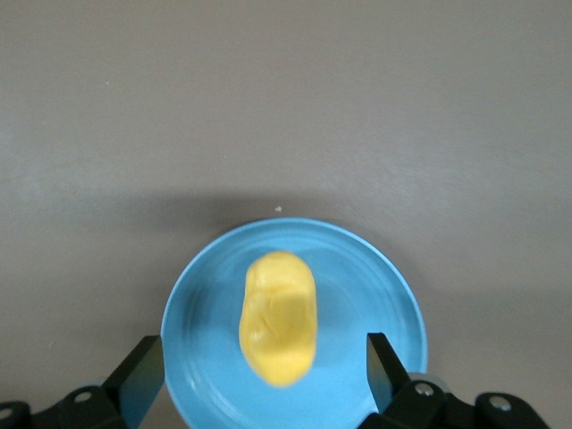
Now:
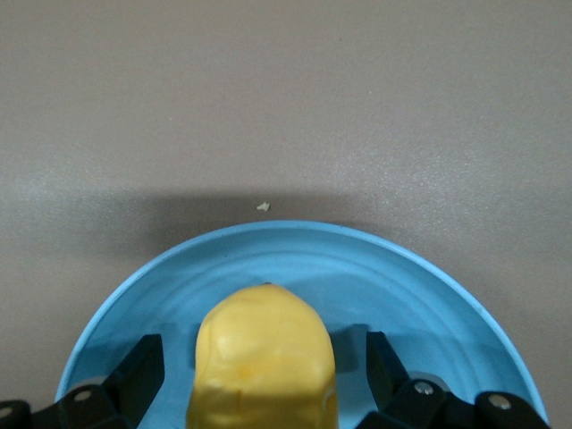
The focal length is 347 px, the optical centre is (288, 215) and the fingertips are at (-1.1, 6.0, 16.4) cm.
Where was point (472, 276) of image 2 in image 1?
[400, 256]
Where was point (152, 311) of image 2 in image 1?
[215, 267]
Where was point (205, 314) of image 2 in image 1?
[247, 266]
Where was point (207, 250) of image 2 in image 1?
[246, 233]
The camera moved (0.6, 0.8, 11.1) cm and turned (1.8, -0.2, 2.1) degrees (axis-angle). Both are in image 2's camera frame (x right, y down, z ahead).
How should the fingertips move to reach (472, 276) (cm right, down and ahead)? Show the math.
Match in image 1: (400, 256)
Lens distortion: small
Without the rotation = (400, 256) rotated by (-1.8, 0.2, -2.1) degrees = (403, 263)
Disparity in x = 403 - 472 = -69 px
Pixels from centre = 403 - 288 = 115 px
Depth = (focal length · move right - pixels from centre · move ahead) / disparity = (347 · 0.6 - 115 · 11.1) / (-69) = (208.2 - 1276.5) / (-69) = -1068.3 / (-69) = 15.5 cm
Right of the camera = (x - centre x) · depth / focal length = (472 - 288) · 15.5 / 347 = 8.2 cm
Down from the camera = (y - centre y) · depth / focal length = (276 - 215) · 15.5 / 347 = 2.7 cm
From the fingertips = (right, down, depth) - fingertips = (8.2, 2.7, 15.5) - (-1.1, 6.0, 16.4) = (9.3, -3.3, -0.9) cm
Would closing now pinch that exact spot? no
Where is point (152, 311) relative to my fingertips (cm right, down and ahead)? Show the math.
Match in image 1: (215, 267)
Lens distortion: small
Without the rotation = (215, 267) rotated by (-1.8, 0.2, -2.1) degrees = (218, 281)
Disparity in x = 218 - 152 = 66 px
Pixels from centre = 218 - 288 = -70 px
Depth = (focal length · move right - pixels from centre · move ahead) / disparity = (347 · 0.6 - (-70) · 11.1) / 66 = (208.2 - (-777)) / 66 = 985.2 / 66 = 14.9 cm
Right of the camera = (x - centre x) · depth / focal length = (152 - 288) · 14.9 / 347 = -5.8 cm
Down from the camera = (y - centre y) · depth / focal length = (311 - 215) · 14.9 / 347 = 4.1 cm
From the fingertips = (right, down, depth) - fingertips = (-5.8, 4.1, 14.9) - (-1.1, 6.0, 16.4) = (-4.7, -1.9, -1.5) cm
Would closing now pinch that exact spot? no
